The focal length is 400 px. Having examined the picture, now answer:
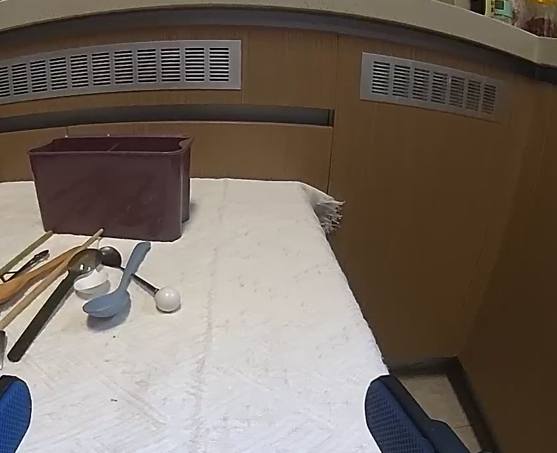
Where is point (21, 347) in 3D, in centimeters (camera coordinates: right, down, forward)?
(-19.9, 9.3, 25.3)

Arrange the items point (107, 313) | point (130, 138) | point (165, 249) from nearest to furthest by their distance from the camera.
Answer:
point (107, 313) < point (165, 249) < point (130, 138)

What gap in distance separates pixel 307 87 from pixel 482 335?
0.670m

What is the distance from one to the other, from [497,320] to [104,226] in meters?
0.808

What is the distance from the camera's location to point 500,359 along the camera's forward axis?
751 mm

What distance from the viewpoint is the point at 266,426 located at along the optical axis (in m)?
0.229

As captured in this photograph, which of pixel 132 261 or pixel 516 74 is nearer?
pixel 132 261

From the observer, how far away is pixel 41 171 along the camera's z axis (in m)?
0.399

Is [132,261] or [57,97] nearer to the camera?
[132,261]

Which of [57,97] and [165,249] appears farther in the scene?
[57,97]

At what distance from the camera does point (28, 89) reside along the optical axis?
21.56 inches

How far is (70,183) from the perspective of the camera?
15.92 inches

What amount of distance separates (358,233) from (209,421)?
54.8cm

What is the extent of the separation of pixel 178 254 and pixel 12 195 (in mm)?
350

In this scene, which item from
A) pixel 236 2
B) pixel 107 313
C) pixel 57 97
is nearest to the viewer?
pixel 107 313

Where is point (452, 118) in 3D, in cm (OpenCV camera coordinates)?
(32.0, -19.5, 65.6)

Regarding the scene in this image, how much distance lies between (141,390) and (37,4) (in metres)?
0.592

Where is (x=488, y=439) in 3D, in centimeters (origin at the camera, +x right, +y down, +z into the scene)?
(51.5, 46.3, 73.7)

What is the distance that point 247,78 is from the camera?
23.51 inches

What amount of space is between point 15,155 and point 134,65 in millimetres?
275

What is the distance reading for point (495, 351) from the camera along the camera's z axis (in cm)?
77.2

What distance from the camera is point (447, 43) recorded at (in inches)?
23.65

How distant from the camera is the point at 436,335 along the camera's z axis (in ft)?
2.836
